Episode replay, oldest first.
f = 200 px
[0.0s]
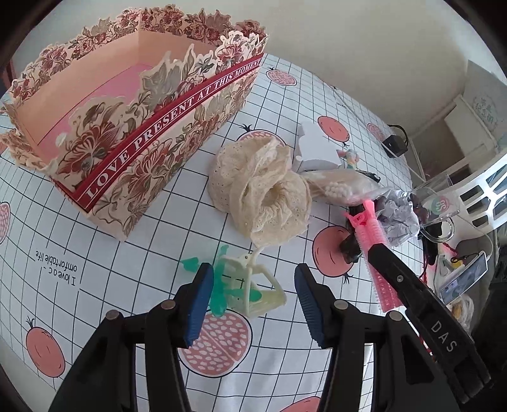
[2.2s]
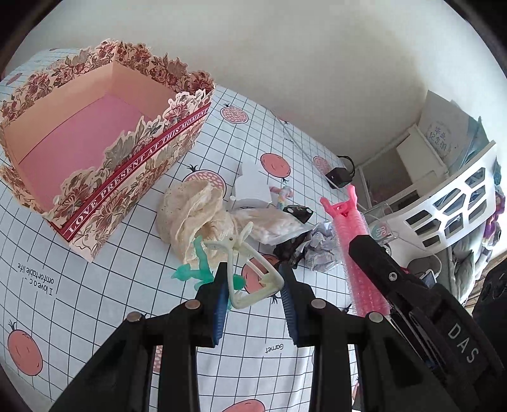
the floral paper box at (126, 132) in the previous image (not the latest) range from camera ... 7.8 centimetres
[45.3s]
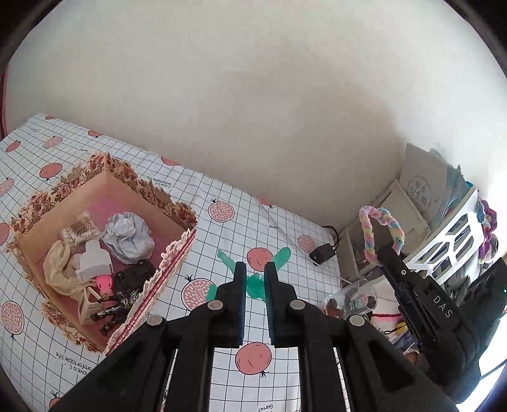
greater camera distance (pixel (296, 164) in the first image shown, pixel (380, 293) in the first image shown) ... Pixel (296, 164) in the first image shown
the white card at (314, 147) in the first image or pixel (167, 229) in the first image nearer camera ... Pixel (167, 229) in the first image
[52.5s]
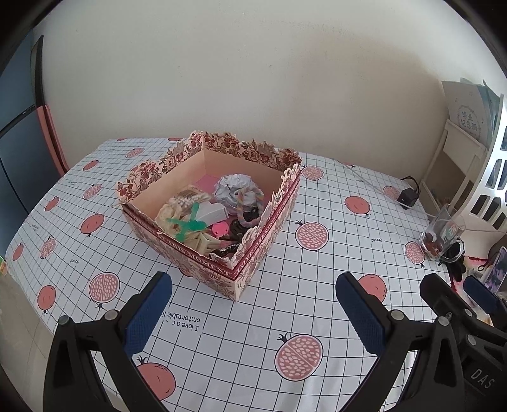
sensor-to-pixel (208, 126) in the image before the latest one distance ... 43.2 centimetres
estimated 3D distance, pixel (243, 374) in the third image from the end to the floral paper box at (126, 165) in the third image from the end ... 25.4 centimetres
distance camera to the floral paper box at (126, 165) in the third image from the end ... 13.1 centimetres
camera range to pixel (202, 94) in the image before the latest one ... 36.9 centimetres
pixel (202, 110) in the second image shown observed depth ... 20.5 centimetres
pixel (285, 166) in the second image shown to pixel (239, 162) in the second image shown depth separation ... 6.0 centimetres
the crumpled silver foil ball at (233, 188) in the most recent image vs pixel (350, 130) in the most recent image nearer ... The crumpled silver foil ball at (233, 188) in the most recent image
